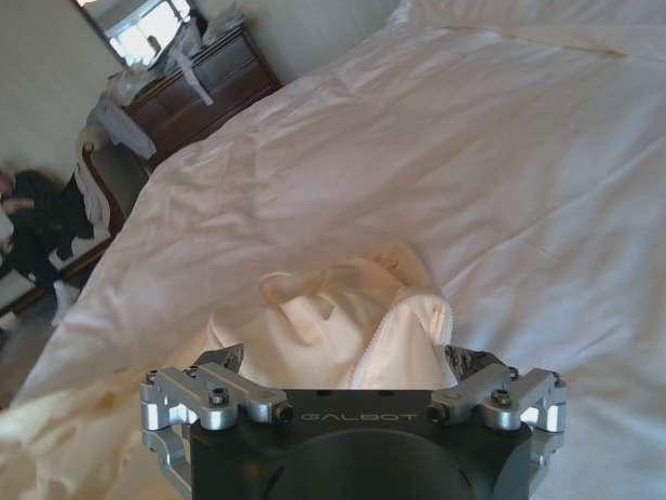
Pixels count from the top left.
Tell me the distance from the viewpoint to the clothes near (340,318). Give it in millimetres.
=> 348 millimetres.
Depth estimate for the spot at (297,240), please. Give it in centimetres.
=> 60.5 centimetres.
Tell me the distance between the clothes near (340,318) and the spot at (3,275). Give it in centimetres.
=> 419.2 centimetres.
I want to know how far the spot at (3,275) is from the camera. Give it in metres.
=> 3.474 metres.
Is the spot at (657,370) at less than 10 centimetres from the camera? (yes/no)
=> No.
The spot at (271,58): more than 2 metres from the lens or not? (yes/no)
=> Yes.
